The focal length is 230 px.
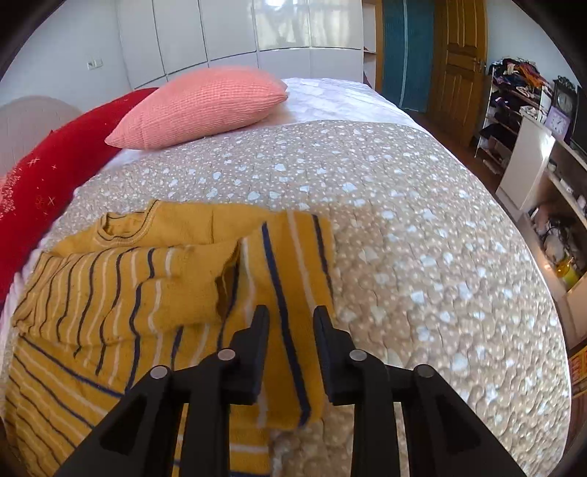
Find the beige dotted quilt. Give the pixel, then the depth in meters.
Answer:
(422, 239), 0.191 meters

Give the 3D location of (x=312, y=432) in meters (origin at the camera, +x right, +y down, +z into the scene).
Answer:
(0.014, 0.110, 0.106)

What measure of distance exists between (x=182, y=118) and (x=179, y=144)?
7.7 centimetres

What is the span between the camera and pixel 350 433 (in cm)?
10.2

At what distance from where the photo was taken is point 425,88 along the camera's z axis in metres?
1.907

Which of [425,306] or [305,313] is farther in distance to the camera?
[425,306]

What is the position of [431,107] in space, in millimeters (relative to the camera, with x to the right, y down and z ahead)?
(1770, -1815, 1955)

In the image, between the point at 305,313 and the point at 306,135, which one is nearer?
the point at 305,313

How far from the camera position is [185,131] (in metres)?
0.373

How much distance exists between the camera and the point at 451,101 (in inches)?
60.91

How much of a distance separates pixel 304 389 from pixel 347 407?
3.6 centimetres

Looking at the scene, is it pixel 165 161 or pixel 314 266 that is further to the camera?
pixel 165 161

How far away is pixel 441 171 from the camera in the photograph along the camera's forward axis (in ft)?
0.874

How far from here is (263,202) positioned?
0.814ft

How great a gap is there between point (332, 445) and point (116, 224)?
322 mm

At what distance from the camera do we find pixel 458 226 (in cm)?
19.7

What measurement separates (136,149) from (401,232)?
54.3cm

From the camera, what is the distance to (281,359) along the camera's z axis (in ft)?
0.379
